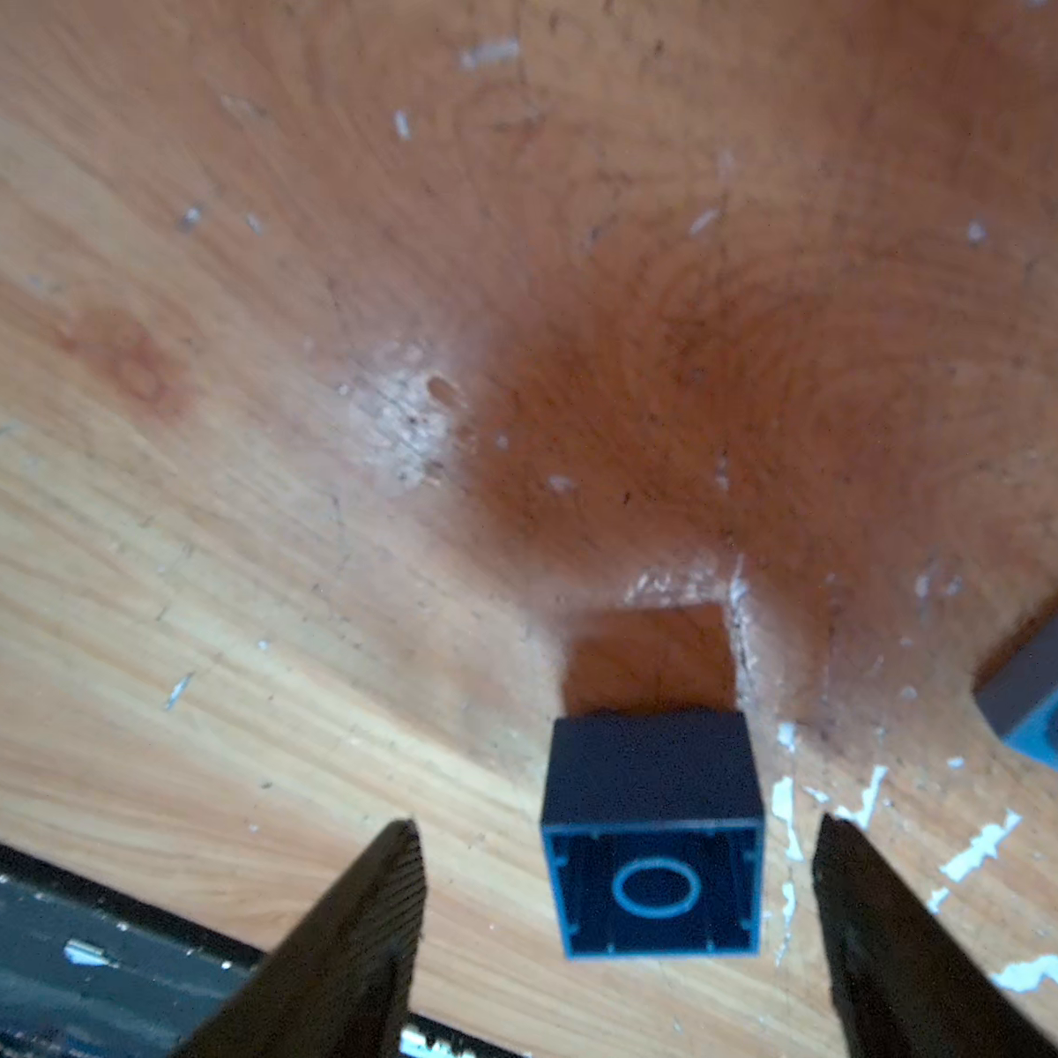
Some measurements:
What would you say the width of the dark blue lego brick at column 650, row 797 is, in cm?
3.2 cm
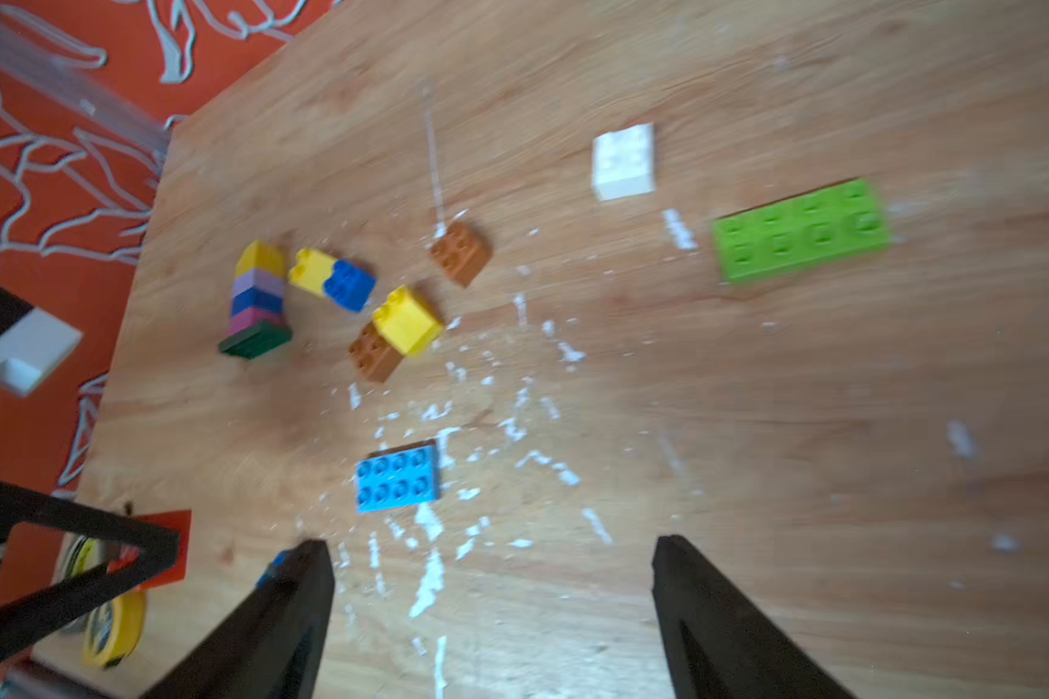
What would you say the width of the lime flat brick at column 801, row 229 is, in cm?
3.4 cm
